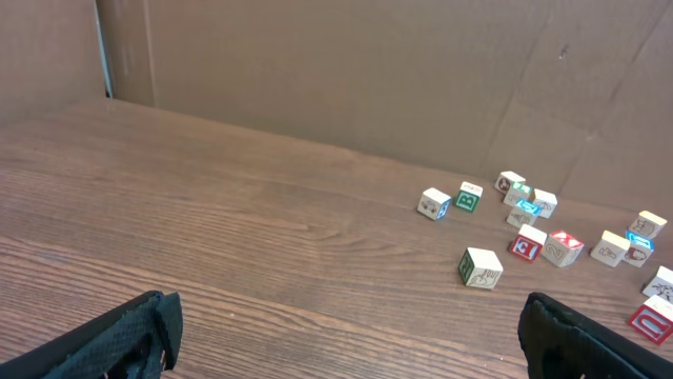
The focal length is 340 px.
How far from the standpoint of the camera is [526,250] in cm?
40.8

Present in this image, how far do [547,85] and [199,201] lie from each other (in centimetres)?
53.7

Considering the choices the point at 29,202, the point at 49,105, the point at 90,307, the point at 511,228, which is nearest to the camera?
the point at 90,307

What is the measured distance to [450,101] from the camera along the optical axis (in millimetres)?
564

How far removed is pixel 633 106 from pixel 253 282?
612 mm

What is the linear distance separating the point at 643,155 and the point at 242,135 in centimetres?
67.2

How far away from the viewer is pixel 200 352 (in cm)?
24.9

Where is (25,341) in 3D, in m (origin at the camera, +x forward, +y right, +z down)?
(0.236, -0.218, 0.105)

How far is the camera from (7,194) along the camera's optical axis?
0.367 meters

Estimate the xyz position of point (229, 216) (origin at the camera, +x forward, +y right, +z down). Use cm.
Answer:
(39.4, -12.5, 3.0)

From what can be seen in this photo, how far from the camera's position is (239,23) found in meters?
0.565

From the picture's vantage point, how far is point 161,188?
0.421 metres

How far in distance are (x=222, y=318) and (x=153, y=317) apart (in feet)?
0.676

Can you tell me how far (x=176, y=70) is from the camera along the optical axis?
62.7cm

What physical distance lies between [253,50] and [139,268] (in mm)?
418

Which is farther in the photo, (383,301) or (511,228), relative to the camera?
(511,228)

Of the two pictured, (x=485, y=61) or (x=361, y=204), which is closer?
(x=361, y=204)

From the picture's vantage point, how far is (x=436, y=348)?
0.926 ft

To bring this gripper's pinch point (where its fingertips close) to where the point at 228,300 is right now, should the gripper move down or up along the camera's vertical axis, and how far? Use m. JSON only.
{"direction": "down", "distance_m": 0.061}

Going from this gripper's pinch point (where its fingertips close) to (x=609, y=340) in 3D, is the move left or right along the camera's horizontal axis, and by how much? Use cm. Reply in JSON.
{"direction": "right", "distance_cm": 5.3}

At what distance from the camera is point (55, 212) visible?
1.164 feet

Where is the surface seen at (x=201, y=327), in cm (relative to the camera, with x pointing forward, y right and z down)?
(26.6, -10.7, 10.8)

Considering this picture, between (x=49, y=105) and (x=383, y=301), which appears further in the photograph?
(x=49, y=105)

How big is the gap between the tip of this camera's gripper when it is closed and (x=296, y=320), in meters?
0.208

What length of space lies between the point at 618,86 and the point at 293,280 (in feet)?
1.836

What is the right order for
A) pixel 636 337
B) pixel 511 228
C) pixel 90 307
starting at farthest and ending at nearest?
1. pixel 511 228
2. pixel 636 337
3. pixel 90 307

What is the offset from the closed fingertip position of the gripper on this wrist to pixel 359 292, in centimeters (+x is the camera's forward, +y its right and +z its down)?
(22.8, 2.1, 6.2)
